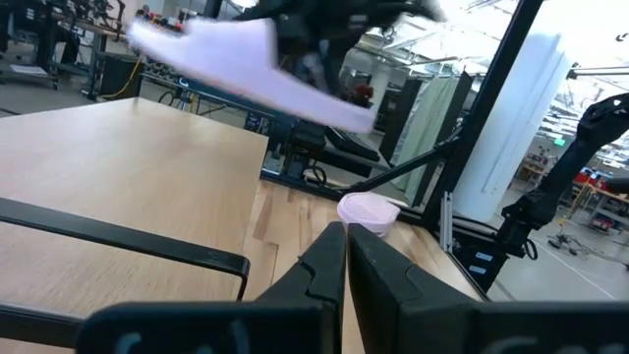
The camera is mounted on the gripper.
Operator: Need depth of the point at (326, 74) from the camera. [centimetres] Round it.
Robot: Roughly 32 centimeters.
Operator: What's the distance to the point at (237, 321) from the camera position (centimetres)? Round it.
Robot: Maybe 3 centimeters.
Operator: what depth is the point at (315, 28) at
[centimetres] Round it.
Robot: Somewhere near 31 centimeters.
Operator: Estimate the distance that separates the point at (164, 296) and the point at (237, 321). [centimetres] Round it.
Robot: The distance is about 32 centimeters.
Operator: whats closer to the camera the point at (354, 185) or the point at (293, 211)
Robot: That would be the point at (293, 211).
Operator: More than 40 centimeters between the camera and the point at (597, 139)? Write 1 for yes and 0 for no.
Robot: 1
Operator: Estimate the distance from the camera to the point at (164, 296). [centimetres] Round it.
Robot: About 30 centimeters from the camera.
